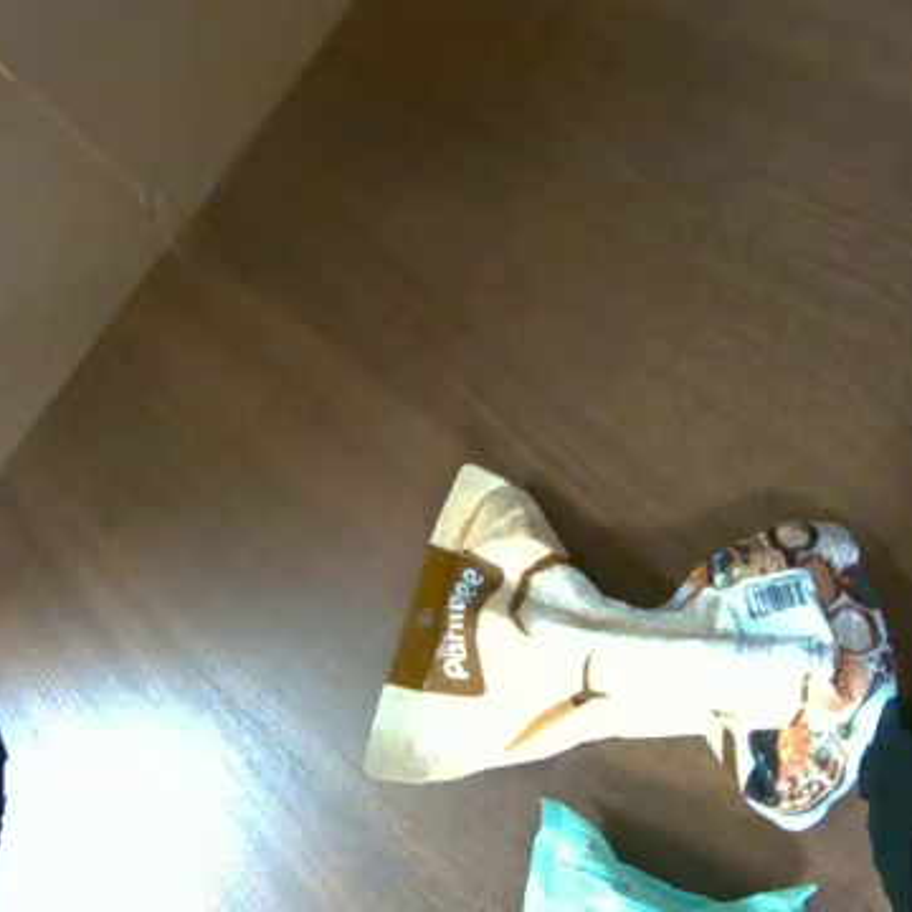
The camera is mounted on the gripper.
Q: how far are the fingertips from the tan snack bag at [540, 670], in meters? approx. 0.274 meters
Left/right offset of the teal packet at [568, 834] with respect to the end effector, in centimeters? 4.4 centimeters right
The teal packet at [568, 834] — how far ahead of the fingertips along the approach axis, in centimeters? approx. 17.1 centimeters
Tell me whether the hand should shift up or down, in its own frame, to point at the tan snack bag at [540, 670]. down
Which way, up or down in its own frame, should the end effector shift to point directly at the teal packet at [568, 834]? down
